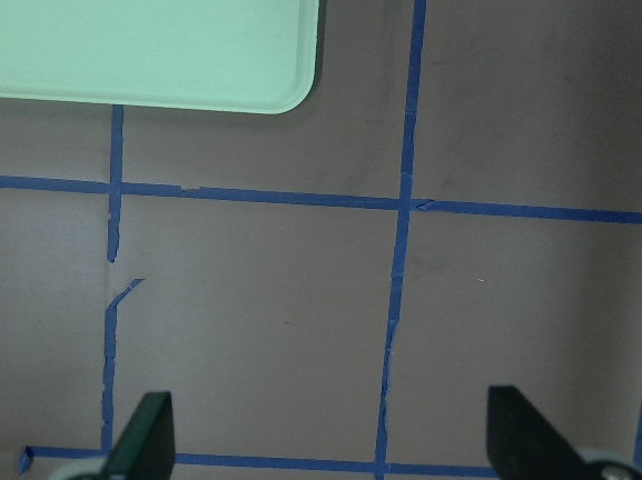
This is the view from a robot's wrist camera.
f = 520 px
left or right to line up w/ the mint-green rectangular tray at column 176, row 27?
It's left for the mint-green rectangular tray at column 176, row 27.
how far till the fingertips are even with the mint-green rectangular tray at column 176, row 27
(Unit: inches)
Roughly 10.7in ahead of the tips.
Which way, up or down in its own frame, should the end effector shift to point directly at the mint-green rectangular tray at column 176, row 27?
It's up.
